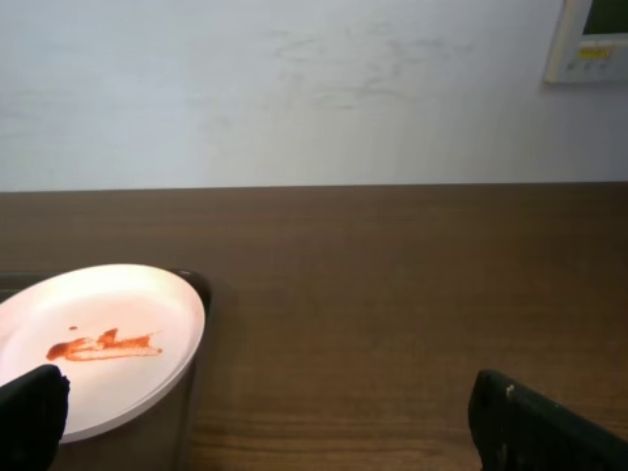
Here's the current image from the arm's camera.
How far laterally do the gripper fingers have to travel to be aligned with the sauce-speckled plate at [107, 321]?
(a) 13.9 cm to the left
(b) 13.9 cm to the right
(a) 13.9 cm to the left
Distance of the brown tray at [145, 445] from the gripper fingertips?
(a) 39.7 cm
(b) 73.7 cm
(c) 21.4 cm
(c) 21.4 cm
So how far away from us is the sauce-speckled plate at [107, 321] in this picture?
(a) 125.3 cm
(b) 67.9 cm
(c) 36.8 cm
(d) 231.2 cm
(c) 36.8 cm
